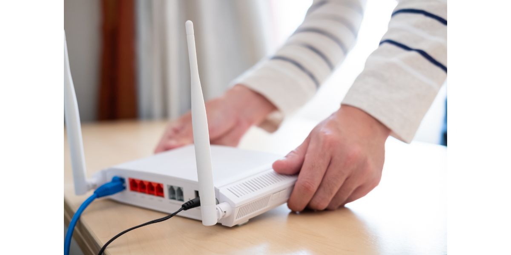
How far off is the cable plug near [110, 187] from the white antenna near [201, 138]? In millimetres, please. Reply in plain English. That's roughly 176 millimetres.
Give me the depth of the cable plug near [110, 187]. In millimetres, please. Reply in plain English. 614 millimetres from the camera.
Would you mind estimating how wide the white antenna near [201, 138] is? In millimetres, please. Reply in plain English. About 13 millimetres.
width of the cable plug near [110, 187]? In millimetres, please. Reply in plain English. I'd estimate 13 millimetres.
How long is the white antenna near [201, 138] physically? In millimetres, please. Reply in plain English. That's around 168 millimetres.
